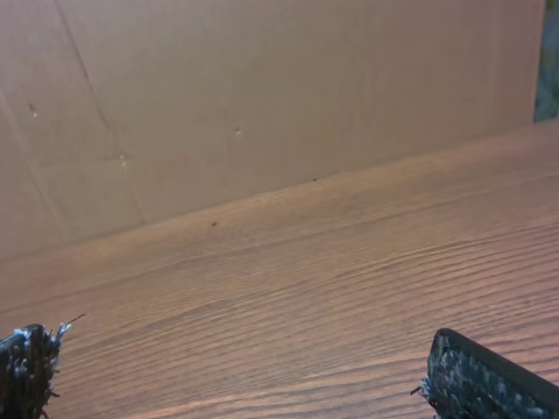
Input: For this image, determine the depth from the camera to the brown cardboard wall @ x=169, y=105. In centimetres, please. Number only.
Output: 56.3
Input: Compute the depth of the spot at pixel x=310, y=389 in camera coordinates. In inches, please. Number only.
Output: 11.5
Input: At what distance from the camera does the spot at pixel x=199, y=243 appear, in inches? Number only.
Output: 20.9
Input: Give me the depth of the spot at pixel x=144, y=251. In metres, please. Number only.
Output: 0.545
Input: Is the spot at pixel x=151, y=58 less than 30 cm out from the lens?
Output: No
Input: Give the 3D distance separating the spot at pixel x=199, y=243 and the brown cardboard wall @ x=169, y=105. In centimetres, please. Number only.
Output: 21.7
